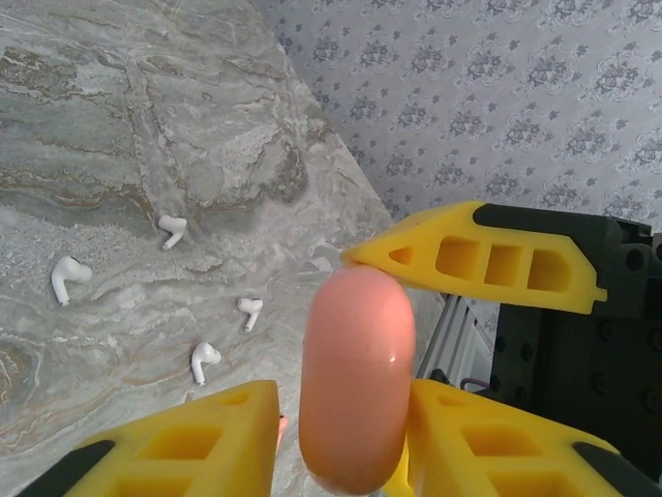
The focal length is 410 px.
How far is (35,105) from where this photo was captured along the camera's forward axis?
1.021ft

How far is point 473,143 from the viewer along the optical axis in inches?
25.91

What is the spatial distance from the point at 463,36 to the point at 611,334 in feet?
2.063

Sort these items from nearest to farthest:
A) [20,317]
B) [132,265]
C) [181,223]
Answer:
[20,317], [132,265], [181,223]

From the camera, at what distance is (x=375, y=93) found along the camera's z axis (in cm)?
69.4

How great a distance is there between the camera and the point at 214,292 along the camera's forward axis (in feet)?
1.199

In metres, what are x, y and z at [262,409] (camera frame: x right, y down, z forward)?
(-0.013, 0.031, 0.078)

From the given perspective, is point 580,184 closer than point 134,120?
No

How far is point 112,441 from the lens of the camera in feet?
0.207

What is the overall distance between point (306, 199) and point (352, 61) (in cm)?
30.8

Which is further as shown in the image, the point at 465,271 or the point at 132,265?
the point at 132,265

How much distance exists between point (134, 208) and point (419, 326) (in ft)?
1.424

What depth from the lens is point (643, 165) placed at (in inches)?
22.56

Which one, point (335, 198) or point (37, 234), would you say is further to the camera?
point (335, 198)

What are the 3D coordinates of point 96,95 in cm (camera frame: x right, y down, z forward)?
(-20.5, -13.5, 35.5)

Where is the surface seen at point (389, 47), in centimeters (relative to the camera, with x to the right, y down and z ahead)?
(9.8, -32.7, 65.5)

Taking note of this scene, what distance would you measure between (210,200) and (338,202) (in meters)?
0.226

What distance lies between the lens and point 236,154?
46.3cm

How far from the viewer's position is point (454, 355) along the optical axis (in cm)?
64.2

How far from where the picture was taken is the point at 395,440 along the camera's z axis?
7.7 cm

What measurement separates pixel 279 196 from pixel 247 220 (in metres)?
0.072

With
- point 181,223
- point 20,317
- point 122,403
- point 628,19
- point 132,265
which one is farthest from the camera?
point 628,19

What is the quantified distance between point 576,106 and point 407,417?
2.121ft
